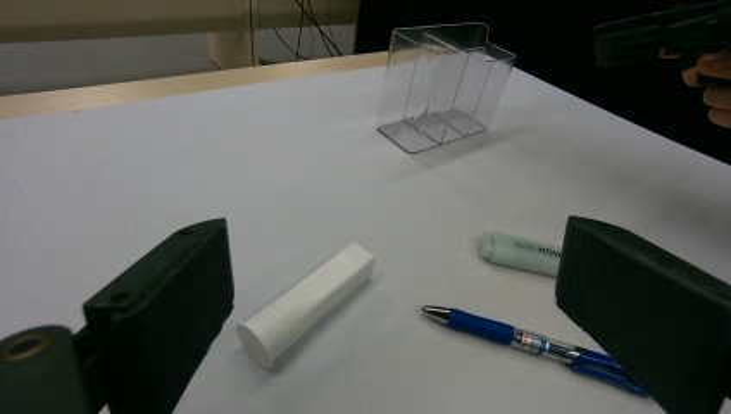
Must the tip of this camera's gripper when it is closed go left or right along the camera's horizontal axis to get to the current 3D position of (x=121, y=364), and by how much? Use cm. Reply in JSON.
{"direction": "left", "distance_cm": 4.7}

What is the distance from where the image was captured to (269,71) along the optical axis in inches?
20.74

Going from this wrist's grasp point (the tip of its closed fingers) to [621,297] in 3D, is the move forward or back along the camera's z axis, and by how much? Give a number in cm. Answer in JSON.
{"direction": "back", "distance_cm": 4.2}

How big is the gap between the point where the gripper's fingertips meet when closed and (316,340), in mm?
124

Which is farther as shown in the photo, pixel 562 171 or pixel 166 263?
pixel 562 171

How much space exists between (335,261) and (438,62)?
197mm

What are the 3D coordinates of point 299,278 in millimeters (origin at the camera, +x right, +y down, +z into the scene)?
(-43, 46, 241)

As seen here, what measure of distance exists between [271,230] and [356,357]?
0.365ft

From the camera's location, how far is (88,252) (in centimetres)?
23.4

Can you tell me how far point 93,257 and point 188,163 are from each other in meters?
0.110

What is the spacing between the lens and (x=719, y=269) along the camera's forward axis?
305 millimetres

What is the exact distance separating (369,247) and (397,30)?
0.687 ft

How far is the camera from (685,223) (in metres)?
0.349

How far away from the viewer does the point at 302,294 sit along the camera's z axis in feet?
0.679

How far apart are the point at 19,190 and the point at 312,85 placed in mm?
305

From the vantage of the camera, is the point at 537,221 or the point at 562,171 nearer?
the point at 537,221

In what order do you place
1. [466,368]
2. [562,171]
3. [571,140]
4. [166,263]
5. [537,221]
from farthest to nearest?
[571,140]
[562,171]
[537,221]
[466,368]
[166,263]

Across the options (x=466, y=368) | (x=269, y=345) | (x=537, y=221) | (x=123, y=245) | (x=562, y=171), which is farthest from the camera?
(x=562, y=171)

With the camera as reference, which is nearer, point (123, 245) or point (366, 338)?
point (366, 338)

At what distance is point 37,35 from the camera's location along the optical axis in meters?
1.268

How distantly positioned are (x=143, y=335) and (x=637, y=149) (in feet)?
1.795

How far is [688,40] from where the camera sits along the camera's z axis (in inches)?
10.41

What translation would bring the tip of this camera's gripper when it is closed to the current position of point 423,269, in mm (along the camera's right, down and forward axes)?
(31, 36, 148)

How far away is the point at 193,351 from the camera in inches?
2.92

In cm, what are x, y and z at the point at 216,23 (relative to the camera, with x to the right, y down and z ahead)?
(-63.1, -78.0, 157.6)

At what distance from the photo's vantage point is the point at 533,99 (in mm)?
531

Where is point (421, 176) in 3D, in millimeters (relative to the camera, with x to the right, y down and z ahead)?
(52, -28, 348)
